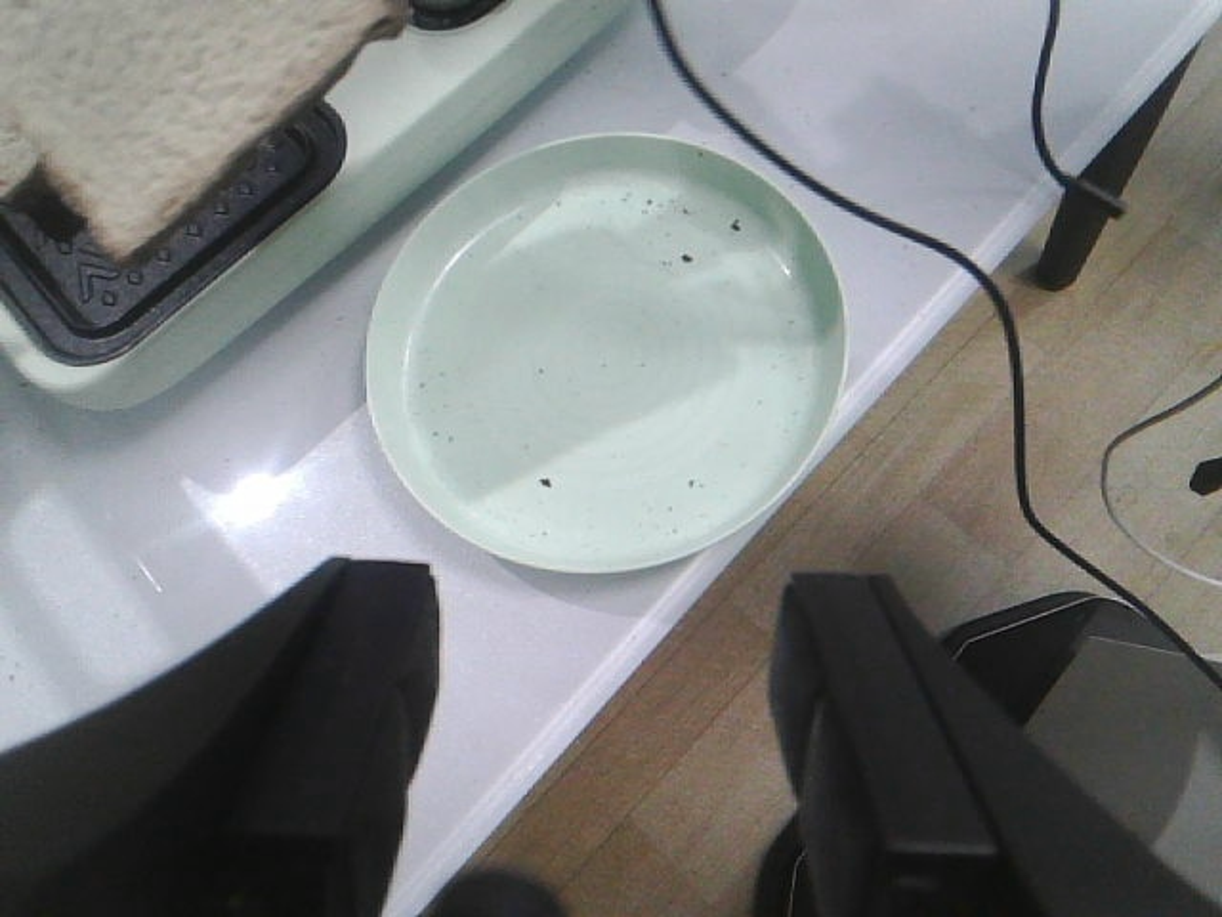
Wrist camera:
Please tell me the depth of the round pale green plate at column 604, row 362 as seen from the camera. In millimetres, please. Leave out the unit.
372
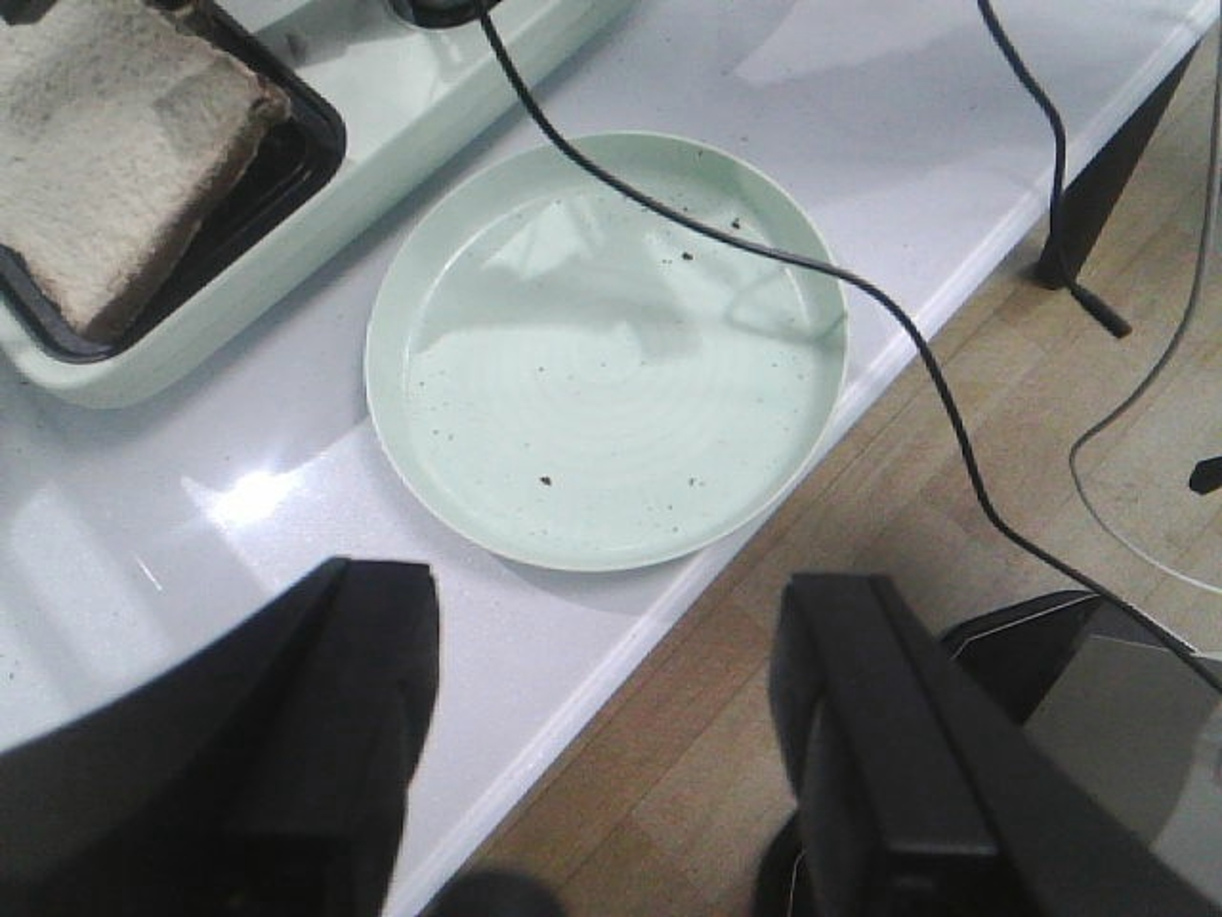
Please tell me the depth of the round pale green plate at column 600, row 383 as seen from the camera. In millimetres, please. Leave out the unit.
369
